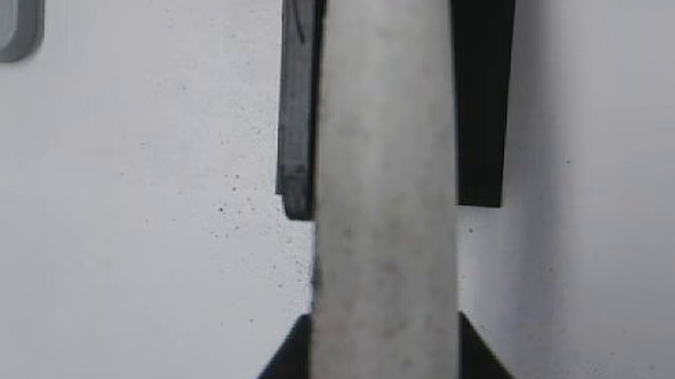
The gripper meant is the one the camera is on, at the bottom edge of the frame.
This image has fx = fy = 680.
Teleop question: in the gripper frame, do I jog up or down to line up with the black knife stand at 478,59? up
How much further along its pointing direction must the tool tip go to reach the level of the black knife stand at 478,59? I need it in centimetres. approximately 13.2 centimetres
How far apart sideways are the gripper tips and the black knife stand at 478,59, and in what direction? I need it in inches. right: 1.4 inches
